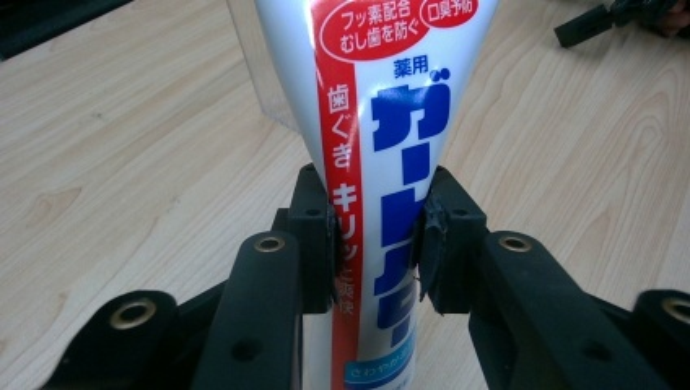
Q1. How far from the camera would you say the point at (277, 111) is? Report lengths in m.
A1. 0.270 m.

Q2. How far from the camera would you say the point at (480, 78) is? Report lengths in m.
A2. 0.313 m.

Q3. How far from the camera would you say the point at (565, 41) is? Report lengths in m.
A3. 0.330 m.

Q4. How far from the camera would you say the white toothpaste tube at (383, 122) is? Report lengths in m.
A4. 0.077 m.

